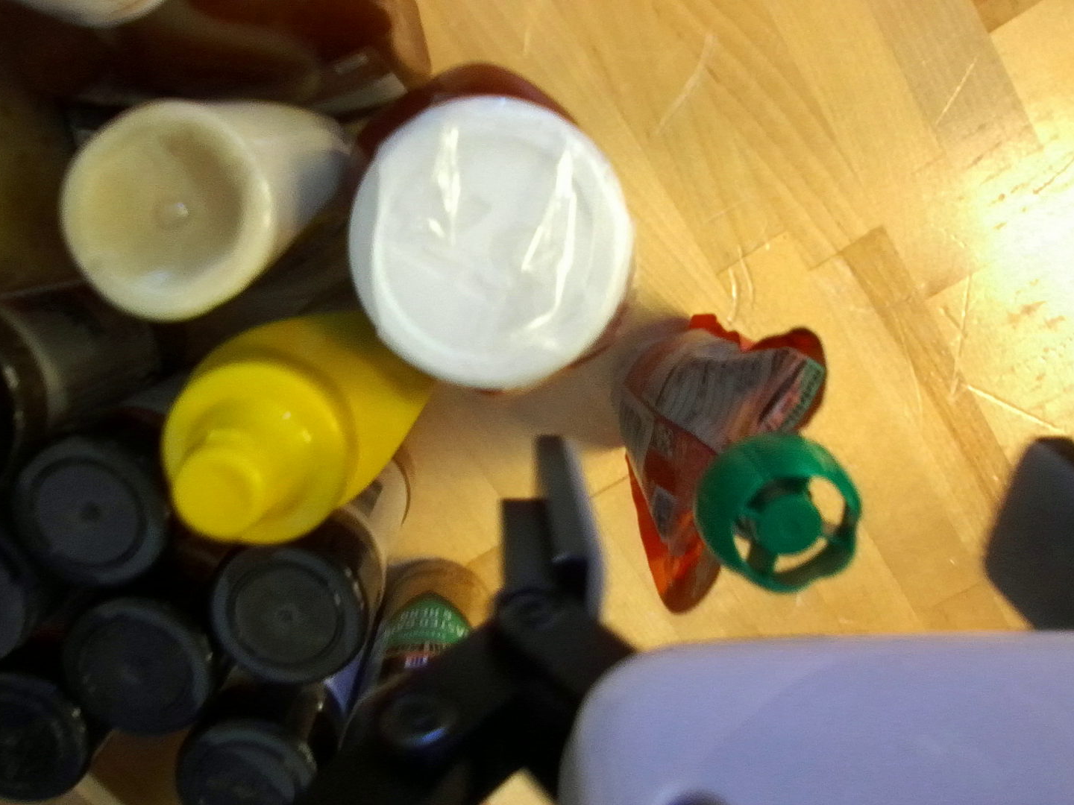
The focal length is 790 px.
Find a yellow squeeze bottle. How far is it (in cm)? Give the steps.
Location: (298, 406)
Edges: (209, 355), (355, 495)
Size in pixels = sqrt((355 - 209)^2 + (495 - 355)^2) = 202 px
Real size: about 4.3 cm
Distance = focal length * real size / size in pixels = 790 * 4.3 / 202 = 16.8 cm
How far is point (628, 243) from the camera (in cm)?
14.0
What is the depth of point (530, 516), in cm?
13.5
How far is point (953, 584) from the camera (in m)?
0.313
